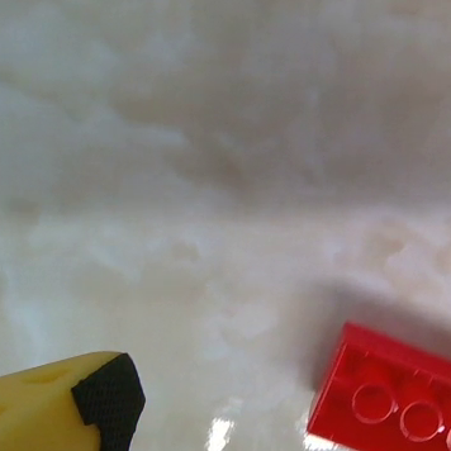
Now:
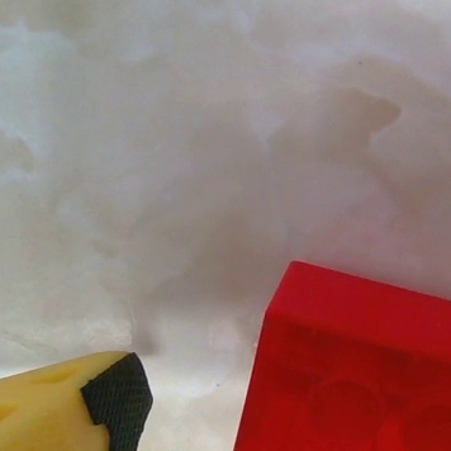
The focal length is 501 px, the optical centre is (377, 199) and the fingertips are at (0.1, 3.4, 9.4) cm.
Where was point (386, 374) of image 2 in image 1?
[393, 383]
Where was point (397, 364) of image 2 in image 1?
[399, 377]
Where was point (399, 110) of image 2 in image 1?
[403, 246]
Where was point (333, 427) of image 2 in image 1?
[362, 415]
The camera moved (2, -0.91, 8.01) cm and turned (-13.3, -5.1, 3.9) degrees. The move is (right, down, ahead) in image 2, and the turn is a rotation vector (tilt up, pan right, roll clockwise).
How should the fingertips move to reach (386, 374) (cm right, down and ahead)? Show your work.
In image 1: (393, 383)
Lens distortion: small
Corrected for the turn = (393, 383) rotated by (13.3, 5.1, -3.9) degrees = (444, 257)
Shift in y = 257 − 374 = -117 px
Pixels from centre = 257 − 199 = 58 px
Depth = (focal length × move down − pixels from centre × move ahead) ÷ shift = (501 × (-0.91) − 58 × 8.01) ÷ (-117) = (-455.91 − 464.58) ÷ (-117) = -920.49 ÷ (-117) = 7.9 cm
Right of the camera = (x − centre x) × depth ÷ focal length = (386 − 377) × 7.9 ÷ 501 = 0.1 cm
Down from the camera = (y − centre y) × depth ÷ focal length = (374 − 199) × 7.9 ÷ 501 = 2.8 cm
From the fingertips = (right, down, depth) − fingertips = (0.1, 2.8, 7.9) − (0.1, 3.4, 9.4) = (0.0, -0.6, -1.5) cm
Is that point where the fingertips would close? maybe
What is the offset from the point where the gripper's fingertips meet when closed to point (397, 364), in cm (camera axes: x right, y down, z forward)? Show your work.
In image 1: (399, 377)
Lens distortion: small
Corrected for the turn = (399, 377) rotated by (13.3, 5.1, -3.9) degrees = (450, 252)
Shift in y = 252 − 364 = -112 px
Pixels from centre = 252 − 199 = 53 px
Depth = (focal length × move down − pixels from centre × move ahead) ÷ shift = (501 × (-0.91) − 53 × 8.01) ÷ (-112) = (-455.91 − 424.53) ÷ (-112) = -880.44 ÷ (-112) = 7.9 cm
Right of the camera = (x − centre x) × depth ÷ focal length = (397 − 377) × 7.9 ÷ 501 = 0.3 cm
Down from the camera = (y − centre y) × depth ÷ focal length = (364 − 199) × 7.9 ÷ 501 = 2.6 cm
From the fingertips = (right, down, depth) − fingertips = (0.3, 2.6, 7.9) − (0.1, 3.4, 9.4) = (0.2, -0.8, -1.5) cm
Is that point where the fingertips would close? maybe
